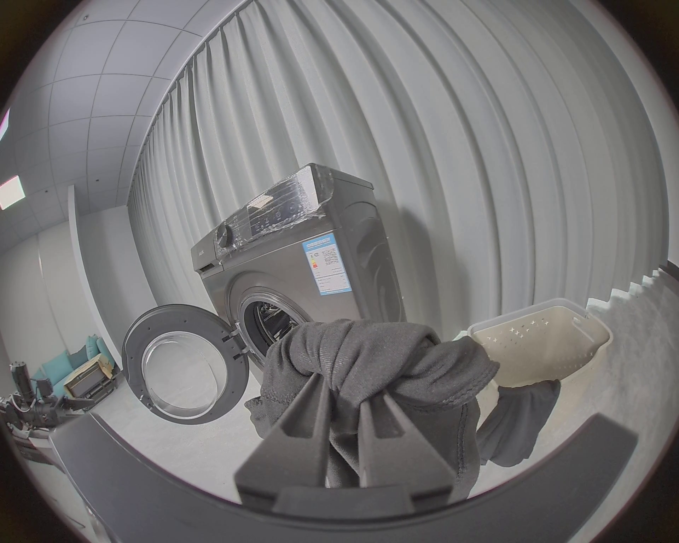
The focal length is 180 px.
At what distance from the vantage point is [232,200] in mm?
1082

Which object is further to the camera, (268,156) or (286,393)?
(268,156)

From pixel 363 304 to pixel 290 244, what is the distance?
0.19 metres

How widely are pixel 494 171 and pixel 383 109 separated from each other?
0.53 meters

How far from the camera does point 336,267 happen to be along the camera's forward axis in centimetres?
33.6

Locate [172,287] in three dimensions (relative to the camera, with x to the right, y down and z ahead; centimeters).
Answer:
(-240.8, 23.2, 205.3)

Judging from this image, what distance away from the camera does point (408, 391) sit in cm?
7.2

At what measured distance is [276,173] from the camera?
886 mm

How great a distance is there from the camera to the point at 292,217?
0.32m

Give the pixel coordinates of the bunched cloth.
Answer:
[381,360]

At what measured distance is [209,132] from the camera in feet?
3.24

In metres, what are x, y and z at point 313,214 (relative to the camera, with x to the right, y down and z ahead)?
(-0.046, -0.097, 0.305)

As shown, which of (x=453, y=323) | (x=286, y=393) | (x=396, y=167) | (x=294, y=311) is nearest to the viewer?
(x=286, y=393)

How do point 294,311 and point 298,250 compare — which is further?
point 294,311

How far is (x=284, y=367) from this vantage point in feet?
0.28

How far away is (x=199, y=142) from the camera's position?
3.547 feet

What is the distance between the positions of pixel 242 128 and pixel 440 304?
1.50 m

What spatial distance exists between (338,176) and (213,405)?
83.3 cm
